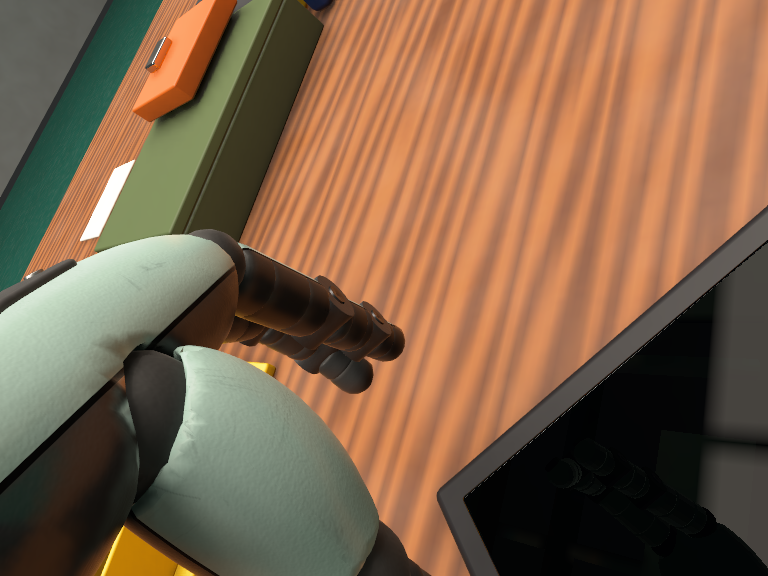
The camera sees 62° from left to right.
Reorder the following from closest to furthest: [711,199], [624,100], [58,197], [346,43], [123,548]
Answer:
[711,199] < [624,100] < [123,548] < [346,43] < [58,197]

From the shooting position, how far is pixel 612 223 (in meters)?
0.24

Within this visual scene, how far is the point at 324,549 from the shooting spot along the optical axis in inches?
3.17

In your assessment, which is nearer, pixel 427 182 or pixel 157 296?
pixel 157 296

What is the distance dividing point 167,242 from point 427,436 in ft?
0.58

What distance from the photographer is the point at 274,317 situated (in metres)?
0.14

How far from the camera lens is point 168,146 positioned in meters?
0.50

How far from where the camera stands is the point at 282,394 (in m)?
0.08

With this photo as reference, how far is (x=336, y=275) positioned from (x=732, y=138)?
0.666 feet

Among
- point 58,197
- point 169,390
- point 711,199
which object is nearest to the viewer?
point 169,390

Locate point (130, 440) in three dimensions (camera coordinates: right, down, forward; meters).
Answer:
(-0.028, 0.017, 0.069)

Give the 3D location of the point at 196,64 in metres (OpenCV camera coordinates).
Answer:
(-0.145, -0.173, 0.491)

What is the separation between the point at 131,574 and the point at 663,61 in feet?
1.10

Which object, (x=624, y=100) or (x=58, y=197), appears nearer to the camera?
(x=624, y=100)

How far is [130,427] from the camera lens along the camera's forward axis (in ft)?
0.23

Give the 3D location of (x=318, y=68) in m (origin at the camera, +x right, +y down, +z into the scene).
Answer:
(-0.051, -0.170, 0.490)

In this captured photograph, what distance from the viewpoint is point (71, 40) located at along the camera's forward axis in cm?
711.5

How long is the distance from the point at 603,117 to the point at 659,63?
0.096ft

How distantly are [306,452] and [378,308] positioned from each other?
235 mm

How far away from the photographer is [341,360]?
18.2cm

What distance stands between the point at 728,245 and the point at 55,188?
539.5 cm

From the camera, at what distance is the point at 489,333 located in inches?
10.21
